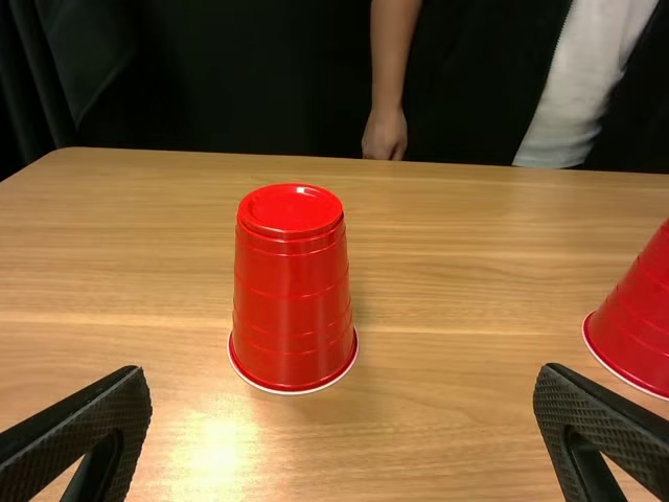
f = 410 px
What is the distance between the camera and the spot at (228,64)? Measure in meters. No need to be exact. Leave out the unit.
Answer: 0.63
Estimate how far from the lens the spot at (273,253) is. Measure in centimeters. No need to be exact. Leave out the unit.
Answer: 22
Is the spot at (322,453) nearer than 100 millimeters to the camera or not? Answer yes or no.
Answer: no
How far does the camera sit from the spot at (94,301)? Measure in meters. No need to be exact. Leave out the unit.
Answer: 0.33
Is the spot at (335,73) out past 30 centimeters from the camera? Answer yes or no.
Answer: yes
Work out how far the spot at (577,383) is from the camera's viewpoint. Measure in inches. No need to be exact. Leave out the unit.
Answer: 3
